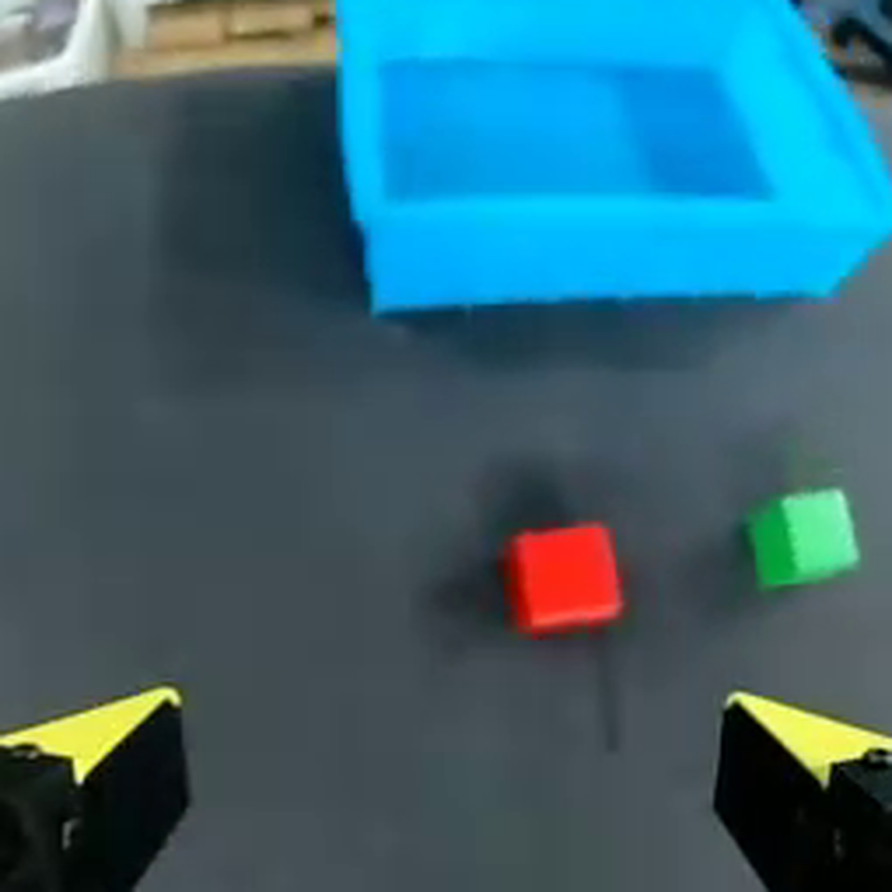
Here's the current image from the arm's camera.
Which is horizontally closer to the right edge of the image, the green cube at (802,536) or the red cube at (564,578)? the green cube
Turned a quarter turn clockwise, would the red cube at (564,578) sit above the green cube at (802,536) in the picture? yes
Which would be less likely to stick out past the edges of a small coaster if placed on it, the box at (592,131) or the green cube at (802,536)? the green cube
If a crop mistakenly cut the part of the box at (592,131) out of the photo, which half was kept, right or left? left
Suppose the box at (592,131) exactly fills one box and the green cube at (802,536) exactly fills another. Which box holds the box at (592,131), the smaller box or the bigger box? the bigger box
Is a right pan the correct fix for the box at (592,131) being off-centre? yes
